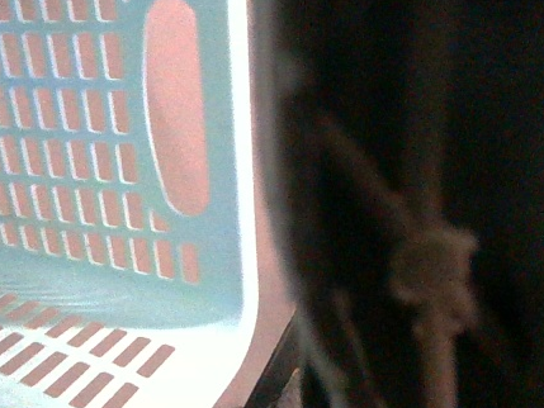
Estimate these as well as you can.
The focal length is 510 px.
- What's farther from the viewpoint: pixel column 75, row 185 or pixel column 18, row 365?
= pixel column 75, row 185
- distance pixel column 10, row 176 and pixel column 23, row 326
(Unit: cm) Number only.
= 8.6
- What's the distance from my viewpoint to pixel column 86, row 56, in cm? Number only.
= 26.2
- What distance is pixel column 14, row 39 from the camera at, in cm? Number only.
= 26.9
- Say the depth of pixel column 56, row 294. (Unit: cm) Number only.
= 29.1
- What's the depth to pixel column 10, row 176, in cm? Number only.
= 29.8
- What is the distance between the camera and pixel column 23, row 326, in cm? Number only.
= 27.4
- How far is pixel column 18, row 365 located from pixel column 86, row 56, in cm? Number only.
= 15.8
